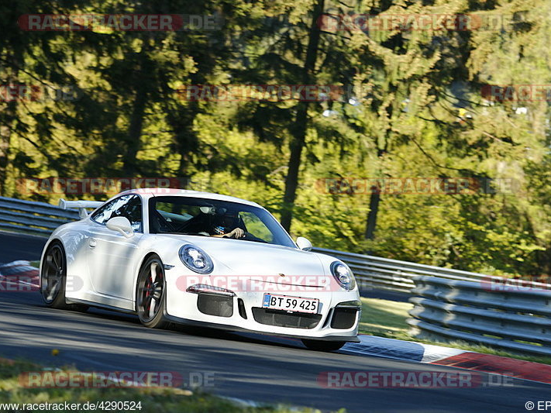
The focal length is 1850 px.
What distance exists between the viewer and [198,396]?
9774 mm

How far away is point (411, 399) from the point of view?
38.0 feet

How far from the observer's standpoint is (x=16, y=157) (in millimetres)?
62408

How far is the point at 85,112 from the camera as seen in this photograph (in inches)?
2375

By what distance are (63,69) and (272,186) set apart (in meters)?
8.37

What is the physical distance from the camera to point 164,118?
62.3 metres

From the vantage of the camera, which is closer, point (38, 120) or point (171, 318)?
point (171, 318)

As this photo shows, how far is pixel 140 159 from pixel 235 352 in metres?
47.7

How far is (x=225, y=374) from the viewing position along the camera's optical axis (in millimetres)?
11766

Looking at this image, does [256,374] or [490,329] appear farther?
[490,329]

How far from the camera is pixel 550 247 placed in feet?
258

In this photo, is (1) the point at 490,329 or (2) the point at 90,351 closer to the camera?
(2) the point at 90,351

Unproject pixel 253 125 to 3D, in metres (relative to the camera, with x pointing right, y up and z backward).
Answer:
(-0.69, 2.55, -58.66)

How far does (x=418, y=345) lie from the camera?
750 inches

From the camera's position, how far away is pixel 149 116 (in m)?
62.3

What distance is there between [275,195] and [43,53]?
36.2 ft

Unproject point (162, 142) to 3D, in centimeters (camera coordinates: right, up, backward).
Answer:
(-385, 216, -6306)

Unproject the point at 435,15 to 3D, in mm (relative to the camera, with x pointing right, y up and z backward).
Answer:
(5081, 6067, -59030)

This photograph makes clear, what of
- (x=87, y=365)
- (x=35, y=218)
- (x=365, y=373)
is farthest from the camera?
(x=35, y=218)

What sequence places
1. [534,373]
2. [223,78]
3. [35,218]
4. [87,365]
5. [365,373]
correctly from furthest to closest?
[223,78] → [35,218] → [534,373] → [365,373] → [87,365]

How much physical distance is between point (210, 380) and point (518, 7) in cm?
4971

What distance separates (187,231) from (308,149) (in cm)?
4389

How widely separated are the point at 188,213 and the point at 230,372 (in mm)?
6541
